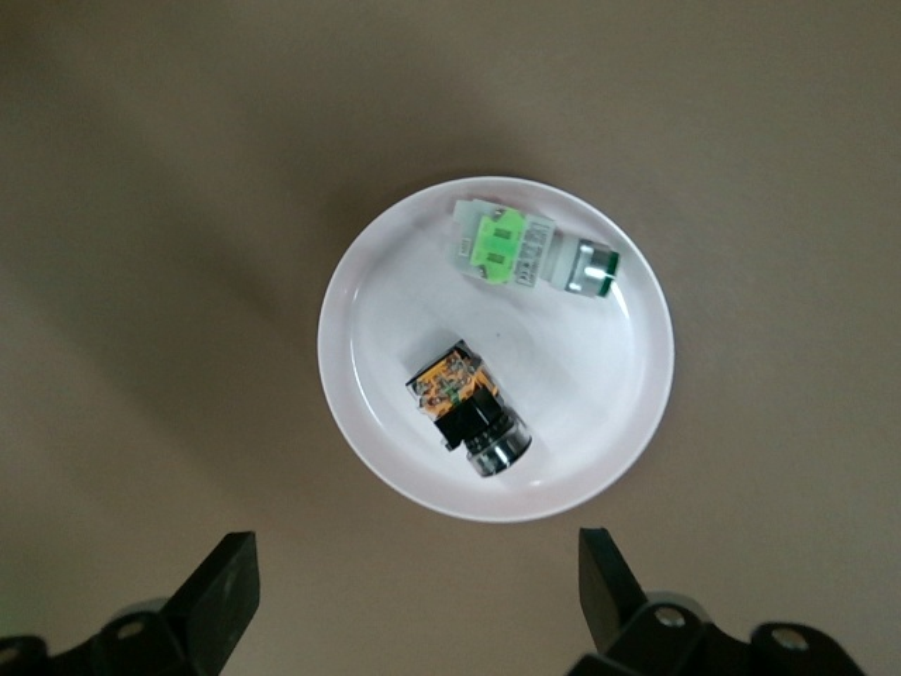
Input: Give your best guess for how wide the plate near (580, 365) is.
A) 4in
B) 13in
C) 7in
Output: C
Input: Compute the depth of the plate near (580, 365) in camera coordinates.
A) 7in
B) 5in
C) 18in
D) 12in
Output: D
